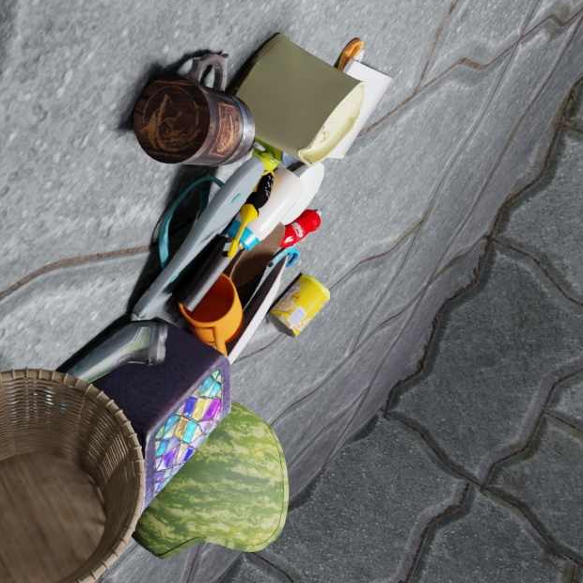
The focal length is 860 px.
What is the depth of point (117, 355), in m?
1.005
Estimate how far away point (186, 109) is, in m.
0.792
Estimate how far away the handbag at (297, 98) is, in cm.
93.8
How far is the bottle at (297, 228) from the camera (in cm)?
131.9
